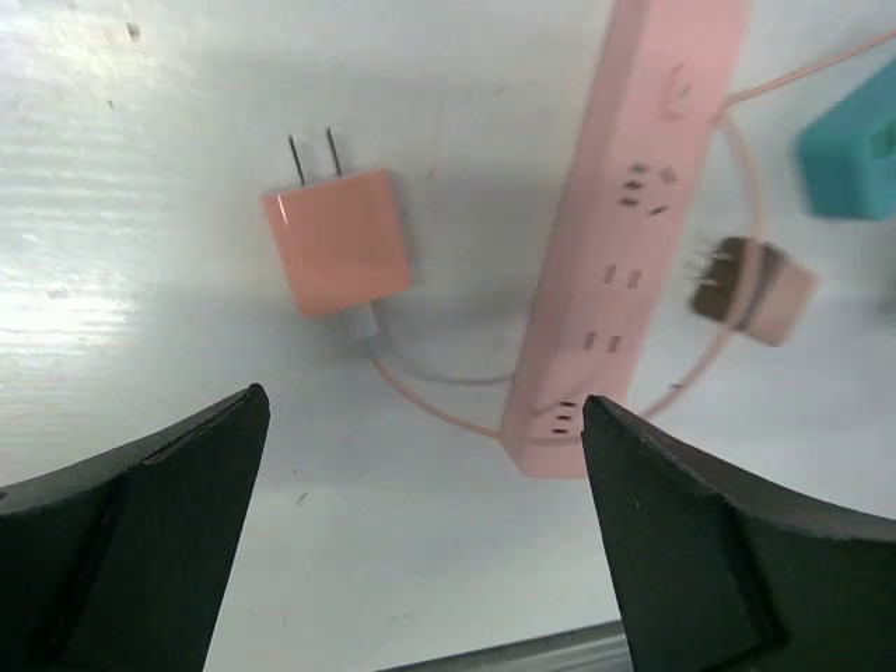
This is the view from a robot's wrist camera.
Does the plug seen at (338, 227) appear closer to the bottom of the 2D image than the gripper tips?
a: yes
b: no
b

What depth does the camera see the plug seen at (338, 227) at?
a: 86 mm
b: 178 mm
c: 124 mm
b

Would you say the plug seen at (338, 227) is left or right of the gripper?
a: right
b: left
b

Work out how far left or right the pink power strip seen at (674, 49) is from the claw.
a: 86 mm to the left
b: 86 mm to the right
b

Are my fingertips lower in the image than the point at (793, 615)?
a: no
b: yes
a

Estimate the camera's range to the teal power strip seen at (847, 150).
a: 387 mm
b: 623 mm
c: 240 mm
c

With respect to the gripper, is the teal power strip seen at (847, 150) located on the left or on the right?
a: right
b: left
a

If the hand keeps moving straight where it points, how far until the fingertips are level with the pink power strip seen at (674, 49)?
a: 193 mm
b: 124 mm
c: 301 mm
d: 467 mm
b

